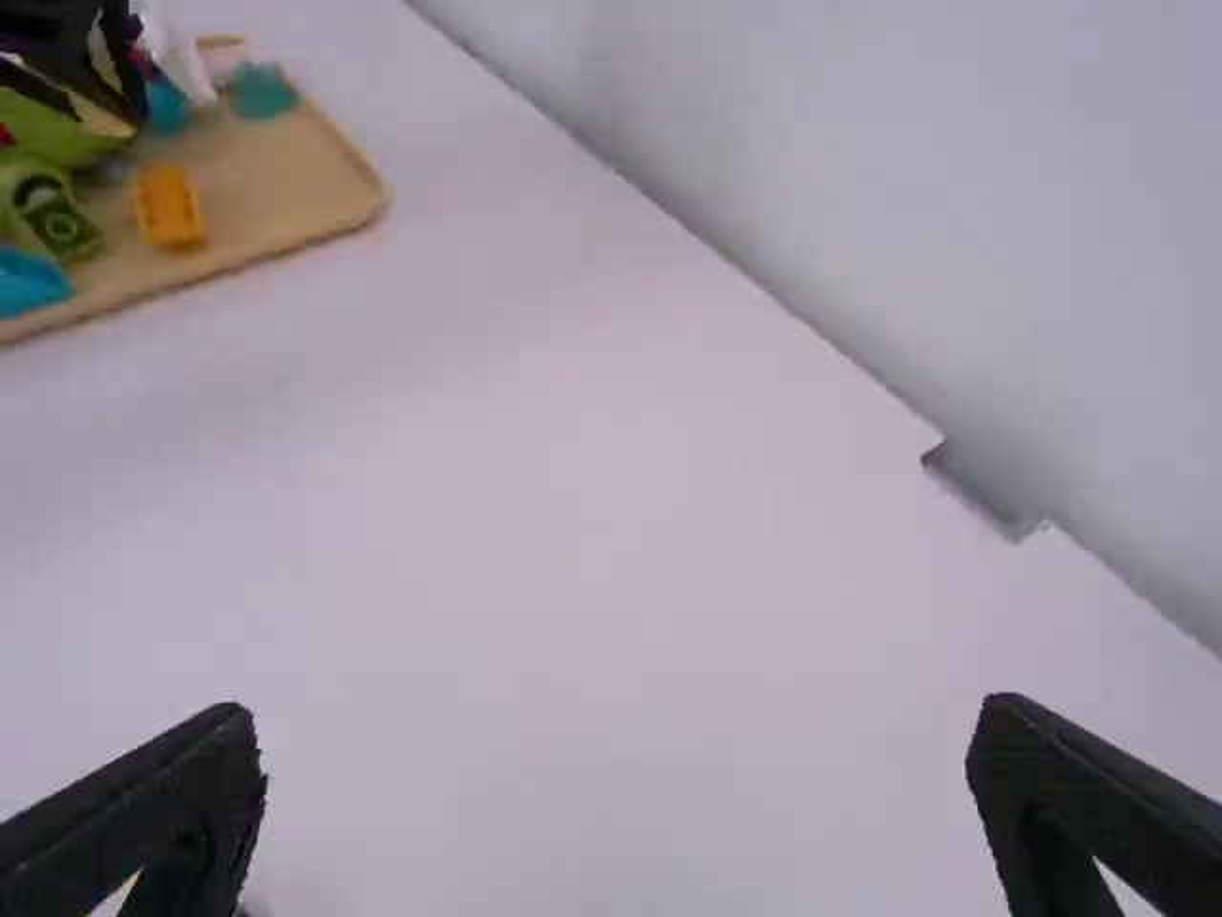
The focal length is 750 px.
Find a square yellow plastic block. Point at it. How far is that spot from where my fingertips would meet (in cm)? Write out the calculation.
Where the fingertips would meet: at (618, 741), depth: about 9.5 cm
Square yellow plastic block: at (167, 205), depth: about 43.7 cm
Ahead = object depth - fingertip depth = 43.7 - 9.5 = 34.2 cm
Right of the fingertips: about -26.4 cm
Down from the fingertips: about -18.9 cm
Straight-line distance = sqrt(ahead^2 + right^2 + down^2) = sqrt(34.2^2 + (-26.4)^2 + (-18.9)^2) = 47.2 cm
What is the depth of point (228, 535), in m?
0.340
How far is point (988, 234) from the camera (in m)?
0.379
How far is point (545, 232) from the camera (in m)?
0.501
